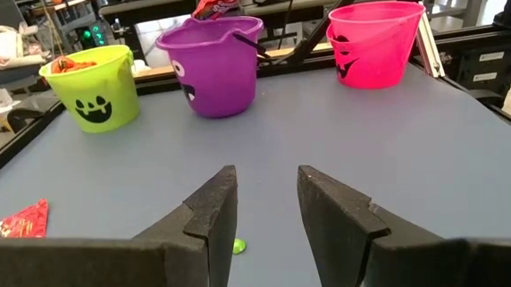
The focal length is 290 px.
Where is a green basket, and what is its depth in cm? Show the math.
Location: (95, 89)
Edge pixels: (60, 99), (133, 81)
Span in the image = √((133 − 60)² + (99 − 81)²) = 75 px
Physical span ≈ 11.9 cm
Depth = focal length × physical span ÷ span in the image = 290 × 11.9 ÷ 75 = 46.0 cm
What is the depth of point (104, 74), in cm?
45.4
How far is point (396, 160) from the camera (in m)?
0.33
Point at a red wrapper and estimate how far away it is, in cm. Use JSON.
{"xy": [23, 224], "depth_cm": 32.3}
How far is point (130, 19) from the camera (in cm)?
96.7
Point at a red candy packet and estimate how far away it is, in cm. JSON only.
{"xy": [218, 1], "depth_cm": 39.0}
